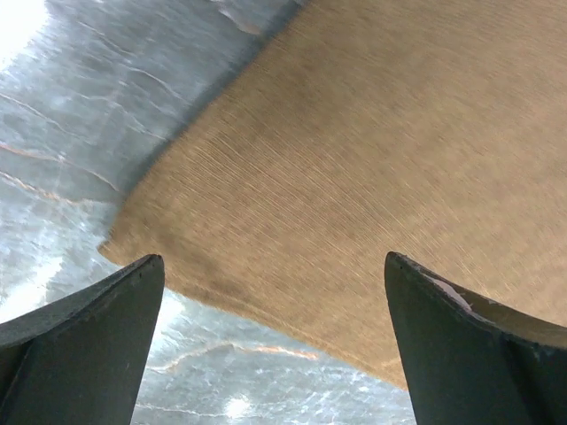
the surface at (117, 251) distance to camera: 17.0 centimeters
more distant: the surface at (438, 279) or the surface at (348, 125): The surface at (348, 125)
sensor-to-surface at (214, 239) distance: 18.0 centimeters
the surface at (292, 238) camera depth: 19.3 centimeters
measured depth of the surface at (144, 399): 24.9 centimeters
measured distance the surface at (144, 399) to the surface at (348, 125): 21.8 centimeters
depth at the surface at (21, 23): 11.1 centimeters
